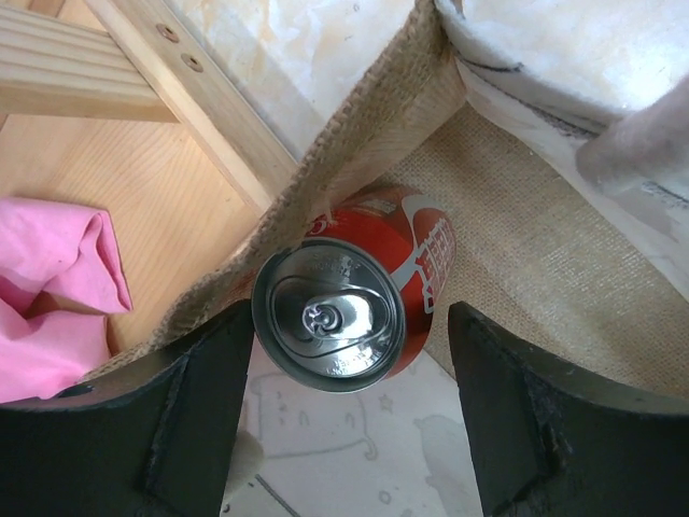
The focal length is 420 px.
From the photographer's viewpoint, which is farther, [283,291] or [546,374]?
[283,291]

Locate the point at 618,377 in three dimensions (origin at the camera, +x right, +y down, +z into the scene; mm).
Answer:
(141, 62, 218)

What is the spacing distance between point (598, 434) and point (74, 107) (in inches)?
8.28

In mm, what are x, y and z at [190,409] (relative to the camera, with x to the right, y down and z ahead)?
(-35, 33, 91)

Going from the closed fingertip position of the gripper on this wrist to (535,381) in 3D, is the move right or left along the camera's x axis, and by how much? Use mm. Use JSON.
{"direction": "right", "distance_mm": 35}

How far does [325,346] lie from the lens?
143 mm

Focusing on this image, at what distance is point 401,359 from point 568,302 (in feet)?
0.387

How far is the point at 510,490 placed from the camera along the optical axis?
9.2 cm

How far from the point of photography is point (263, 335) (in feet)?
0.484

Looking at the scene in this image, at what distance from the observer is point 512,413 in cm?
9.0

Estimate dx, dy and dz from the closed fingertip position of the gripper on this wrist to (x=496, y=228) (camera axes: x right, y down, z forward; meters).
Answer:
(0.076, -0.035, 0.071)

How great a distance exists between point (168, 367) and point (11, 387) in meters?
0.309

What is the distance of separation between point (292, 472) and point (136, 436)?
0.884 ft

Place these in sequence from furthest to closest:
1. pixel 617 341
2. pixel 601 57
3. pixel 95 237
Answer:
pixel 95 237 → pixel 617 341 → pixel 601 57

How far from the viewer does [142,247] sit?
11.81 inches

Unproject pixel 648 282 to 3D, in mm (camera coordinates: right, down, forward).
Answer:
(145, 11, 202)

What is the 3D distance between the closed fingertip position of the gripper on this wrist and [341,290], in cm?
1.5

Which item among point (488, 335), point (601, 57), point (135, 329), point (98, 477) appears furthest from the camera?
point (135, 329)

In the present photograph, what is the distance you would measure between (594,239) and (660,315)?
0.049 meters

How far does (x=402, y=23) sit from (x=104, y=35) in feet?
0.492

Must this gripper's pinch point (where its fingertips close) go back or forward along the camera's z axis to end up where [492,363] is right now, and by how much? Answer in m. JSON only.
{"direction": "back", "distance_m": 0.047}

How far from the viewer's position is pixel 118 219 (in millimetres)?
301

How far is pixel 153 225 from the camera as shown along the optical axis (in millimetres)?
292

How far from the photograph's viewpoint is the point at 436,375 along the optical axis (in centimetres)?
24.5

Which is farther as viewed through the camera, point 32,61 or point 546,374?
point 32,61

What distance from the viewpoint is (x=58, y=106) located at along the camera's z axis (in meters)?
0.169

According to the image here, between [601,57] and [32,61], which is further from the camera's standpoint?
[601,57]
